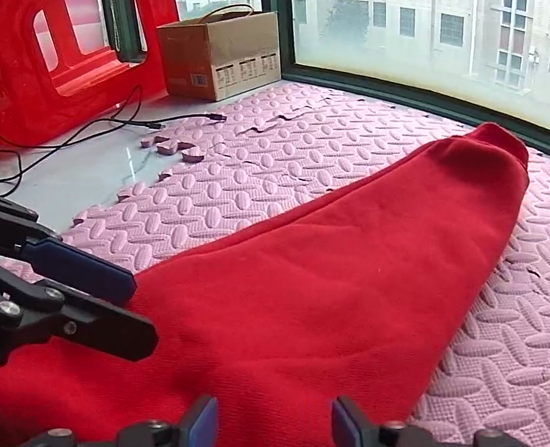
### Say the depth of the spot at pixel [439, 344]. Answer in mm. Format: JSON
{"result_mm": 208}

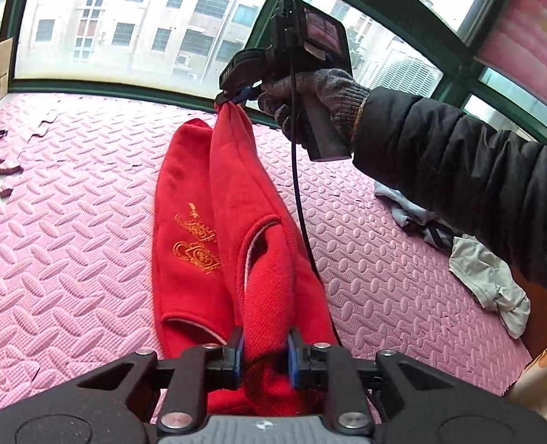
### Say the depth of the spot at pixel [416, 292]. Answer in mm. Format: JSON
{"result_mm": 423}

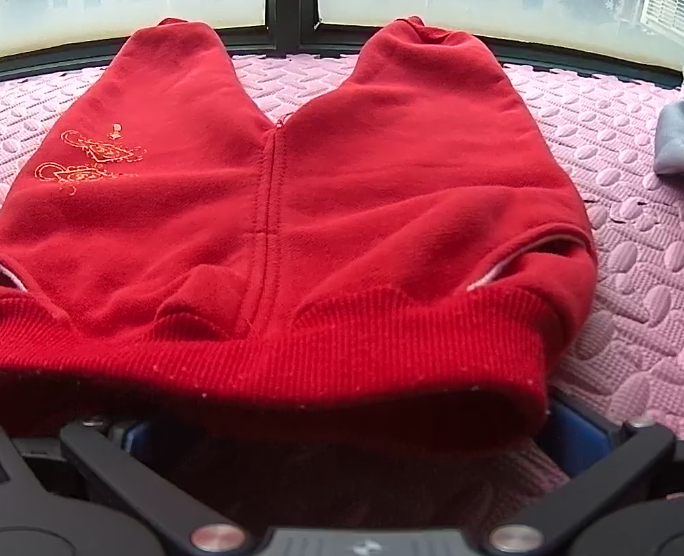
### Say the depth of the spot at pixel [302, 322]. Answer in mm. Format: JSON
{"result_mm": 145}

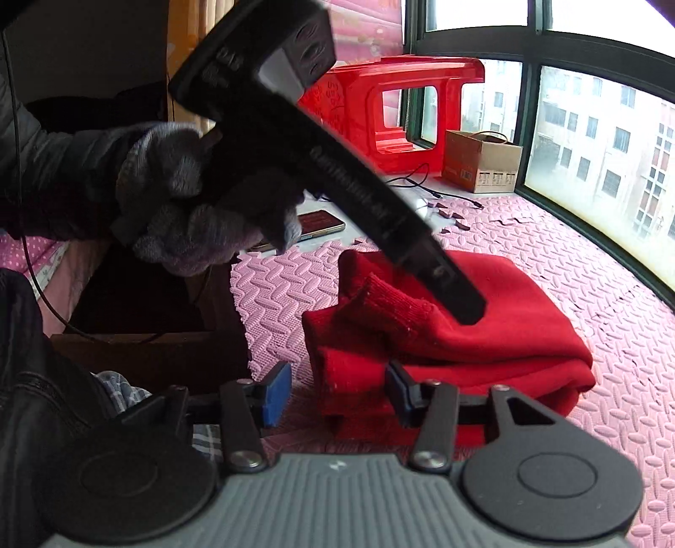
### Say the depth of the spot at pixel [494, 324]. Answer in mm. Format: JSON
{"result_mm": 199}

